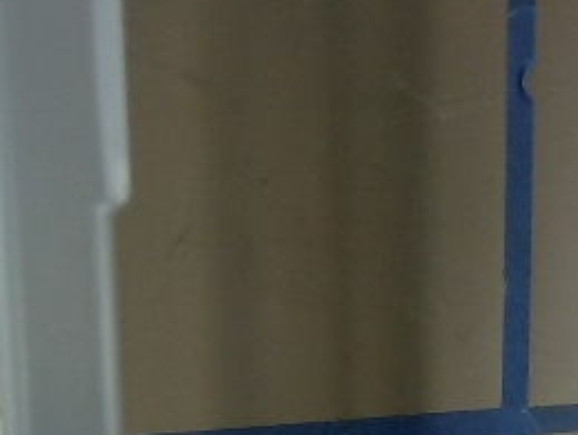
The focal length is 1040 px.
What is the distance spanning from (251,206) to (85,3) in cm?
7.8

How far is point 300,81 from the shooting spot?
32.8 cm

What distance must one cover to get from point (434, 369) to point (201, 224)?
0.303 ft

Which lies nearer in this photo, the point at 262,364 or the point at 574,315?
the point at 262,364

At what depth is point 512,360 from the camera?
35.3 cm

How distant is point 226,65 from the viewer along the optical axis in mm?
321

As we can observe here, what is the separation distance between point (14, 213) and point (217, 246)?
0.062 metres

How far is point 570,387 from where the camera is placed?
359 millimetres

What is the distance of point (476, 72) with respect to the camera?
0.344 m

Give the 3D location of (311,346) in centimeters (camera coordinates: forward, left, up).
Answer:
(33.3, -0.7, -4.2)

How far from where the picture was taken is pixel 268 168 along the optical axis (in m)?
0.326

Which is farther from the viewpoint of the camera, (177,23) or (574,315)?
(574,315)

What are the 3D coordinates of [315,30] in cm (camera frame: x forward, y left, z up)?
(32.9, -0.8, 5.7)

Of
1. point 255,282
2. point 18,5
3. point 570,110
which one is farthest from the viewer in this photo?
point 570,110

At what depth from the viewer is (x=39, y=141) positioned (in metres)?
0.307

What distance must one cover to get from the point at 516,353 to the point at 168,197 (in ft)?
0.426

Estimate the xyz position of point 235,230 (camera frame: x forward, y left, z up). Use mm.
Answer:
(324, 17, -4)

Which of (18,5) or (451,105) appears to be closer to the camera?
(18,5)

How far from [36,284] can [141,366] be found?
0.135 feet

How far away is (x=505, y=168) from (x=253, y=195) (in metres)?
0.086

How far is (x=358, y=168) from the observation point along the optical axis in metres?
0.334

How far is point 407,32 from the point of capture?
1.105ft

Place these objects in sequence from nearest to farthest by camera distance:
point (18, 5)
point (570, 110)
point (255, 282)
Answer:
point (18, 5) → point (255, 282) → point (570, 110)
